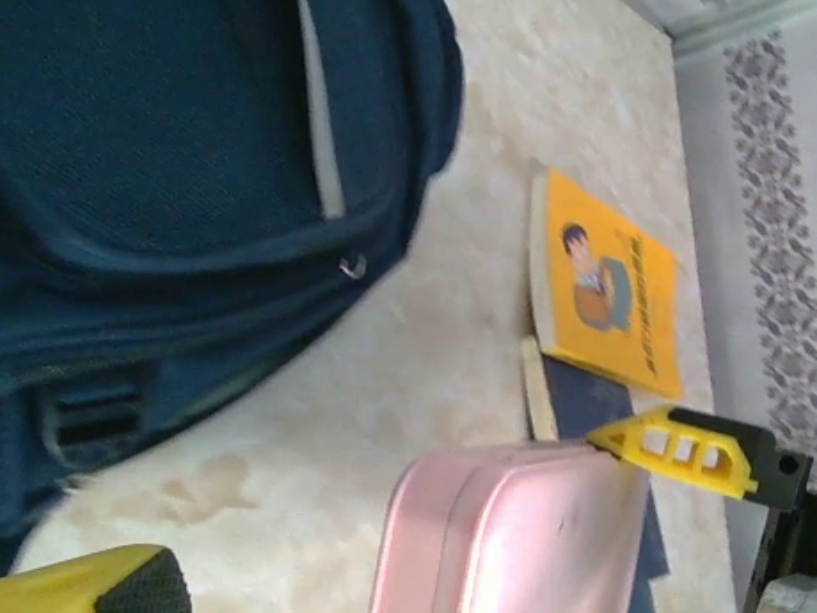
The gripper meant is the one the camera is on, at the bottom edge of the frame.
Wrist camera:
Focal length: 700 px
With respect to the fingers, the bag seen at [212, 86] is located on the left.
Depth-wise, along the approach, the bag seen at [212, 86] lies in front of the fingers by 16.5 centimeters.
Judging by the wrist camera, the tool tip reaches alignment with the bag seen at [212, 86] by moving up.
